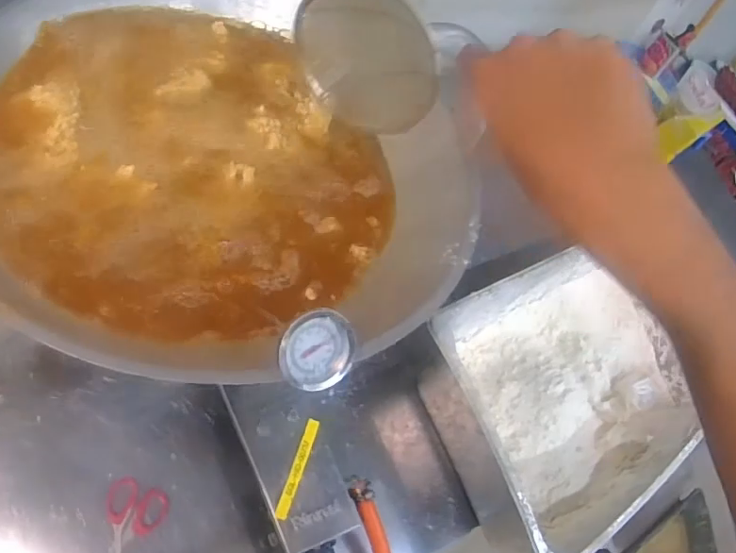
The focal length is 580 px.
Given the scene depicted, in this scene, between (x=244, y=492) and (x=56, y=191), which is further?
(x=244, y=492)

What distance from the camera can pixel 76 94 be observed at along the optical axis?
19.13 inches

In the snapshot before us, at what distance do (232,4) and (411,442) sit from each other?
0.586m

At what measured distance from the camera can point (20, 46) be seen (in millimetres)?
490

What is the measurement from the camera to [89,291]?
0.420 meters

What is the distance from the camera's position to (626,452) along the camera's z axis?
0.833 metres

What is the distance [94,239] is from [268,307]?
0.515ft

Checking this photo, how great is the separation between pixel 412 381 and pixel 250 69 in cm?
46.4

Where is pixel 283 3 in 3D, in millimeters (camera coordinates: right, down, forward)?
(-74, -322, 631)

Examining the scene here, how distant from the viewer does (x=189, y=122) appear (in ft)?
1.732

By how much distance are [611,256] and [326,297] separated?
0.312 meters

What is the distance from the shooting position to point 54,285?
0.410 metres

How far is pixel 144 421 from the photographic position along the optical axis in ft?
1.976

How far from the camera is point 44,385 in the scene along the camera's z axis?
22.53 inches

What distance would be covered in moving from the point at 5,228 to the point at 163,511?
0.348m

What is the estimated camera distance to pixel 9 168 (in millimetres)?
436

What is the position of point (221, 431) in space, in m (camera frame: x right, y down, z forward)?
(-0.168, 0.180, 0.643)

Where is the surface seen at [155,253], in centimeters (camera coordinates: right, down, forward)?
(-17.5, -2.1, 45.9)

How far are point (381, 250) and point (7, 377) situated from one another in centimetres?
44.0
